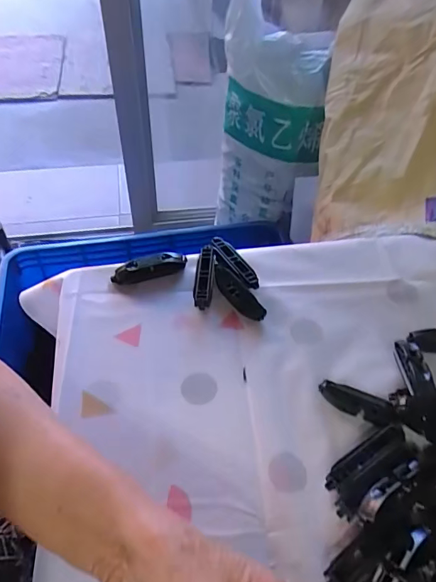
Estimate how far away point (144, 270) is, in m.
0.466
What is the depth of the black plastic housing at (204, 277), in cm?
46.6
